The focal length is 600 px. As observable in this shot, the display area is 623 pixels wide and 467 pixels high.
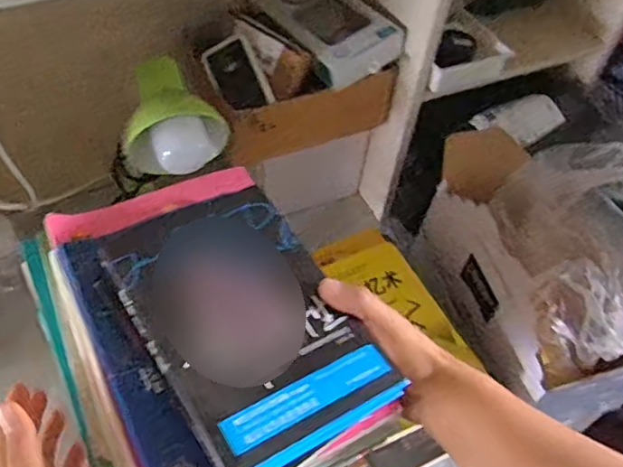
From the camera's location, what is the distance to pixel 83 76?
0.64m

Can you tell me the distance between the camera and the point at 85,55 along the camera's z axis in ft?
2.08

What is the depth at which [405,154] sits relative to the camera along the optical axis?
0.80m

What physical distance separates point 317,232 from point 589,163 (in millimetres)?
433

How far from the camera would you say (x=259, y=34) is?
68.0 cm

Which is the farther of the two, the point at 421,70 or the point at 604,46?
the point at 604,46

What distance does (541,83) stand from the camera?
0.85 m

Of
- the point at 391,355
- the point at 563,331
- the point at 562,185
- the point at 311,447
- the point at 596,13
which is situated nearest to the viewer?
the point at 311,447

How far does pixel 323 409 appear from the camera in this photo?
0.37 metres

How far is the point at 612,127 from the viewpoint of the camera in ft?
2.70

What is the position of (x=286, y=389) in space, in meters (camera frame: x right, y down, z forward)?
(-0.016, 0.094, 0.365)

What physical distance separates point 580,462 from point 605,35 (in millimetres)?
614

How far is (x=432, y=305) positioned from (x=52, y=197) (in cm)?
44.3

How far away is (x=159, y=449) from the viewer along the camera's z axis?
361 millimetres

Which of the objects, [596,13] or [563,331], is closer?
[563,331]

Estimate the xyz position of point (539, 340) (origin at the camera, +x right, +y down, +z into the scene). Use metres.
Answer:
(0.226, 0.107, 0.625)

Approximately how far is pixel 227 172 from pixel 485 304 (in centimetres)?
34.6

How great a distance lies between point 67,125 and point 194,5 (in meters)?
0.21

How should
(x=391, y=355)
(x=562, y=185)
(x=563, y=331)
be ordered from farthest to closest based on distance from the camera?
1. (x=562, y=185)
2. (x=563, y=331)
3. (x=391, y=355)

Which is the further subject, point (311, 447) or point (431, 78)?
point (431, 78)

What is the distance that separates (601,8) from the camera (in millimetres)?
779

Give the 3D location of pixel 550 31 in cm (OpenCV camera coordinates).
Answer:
(31.7, -27.2, 81.5)

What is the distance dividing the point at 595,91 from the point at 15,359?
82.5 centimetres
